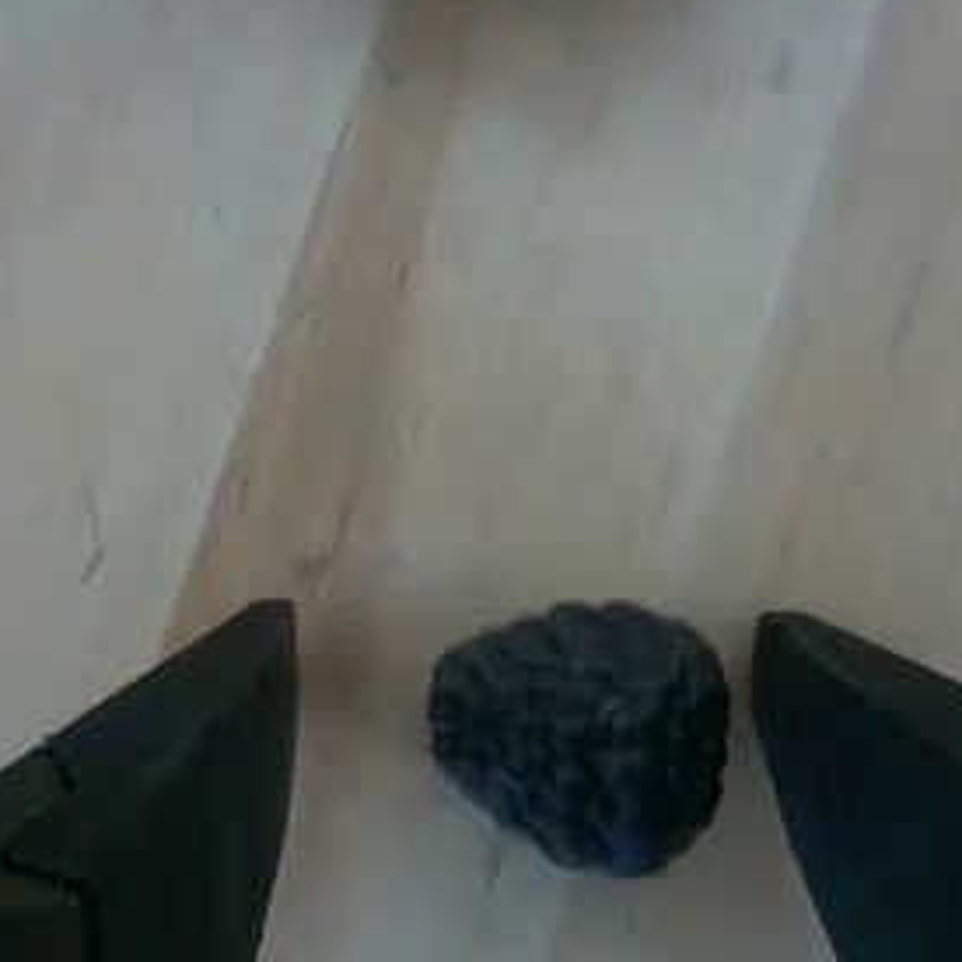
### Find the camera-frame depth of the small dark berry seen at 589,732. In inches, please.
3.6

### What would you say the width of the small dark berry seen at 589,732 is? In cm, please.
2.5

